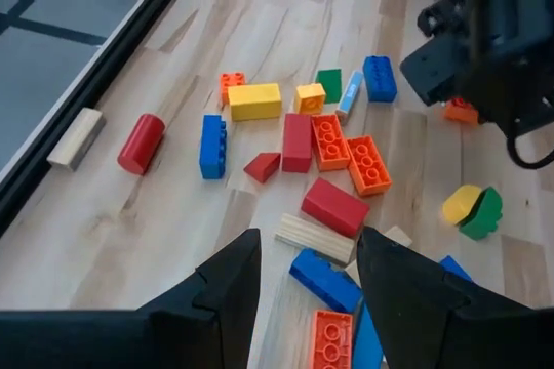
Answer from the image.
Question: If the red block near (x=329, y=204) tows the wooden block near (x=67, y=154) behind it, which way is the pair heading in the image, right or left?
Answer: right

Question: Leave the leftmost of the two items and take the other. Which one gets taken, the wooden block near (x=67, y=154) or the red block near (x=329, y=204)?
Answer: the red block

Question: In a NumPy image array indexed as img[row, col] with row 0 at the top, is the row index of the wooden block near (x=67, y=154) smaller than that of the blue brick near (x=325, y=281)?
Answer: yes

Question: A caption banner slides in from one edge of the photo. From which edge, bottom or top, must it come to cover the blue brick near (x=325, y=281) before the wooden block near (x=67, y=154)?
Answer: bottom

